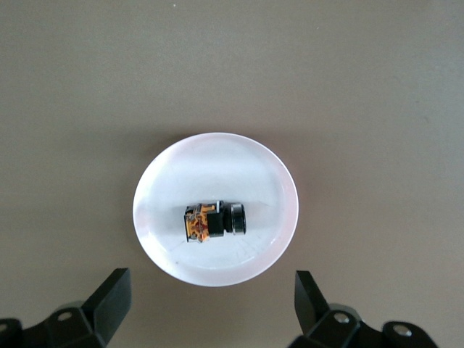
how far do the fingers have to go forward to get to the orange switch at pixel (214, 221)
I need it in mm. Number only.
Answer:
139
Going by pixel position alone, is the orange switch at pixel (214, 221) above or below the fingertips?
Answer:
above
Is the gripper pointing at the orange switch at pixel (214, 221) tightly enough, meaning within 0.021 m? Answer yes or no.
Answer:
yes
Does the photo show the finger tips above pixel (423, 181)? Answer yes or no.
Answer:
no
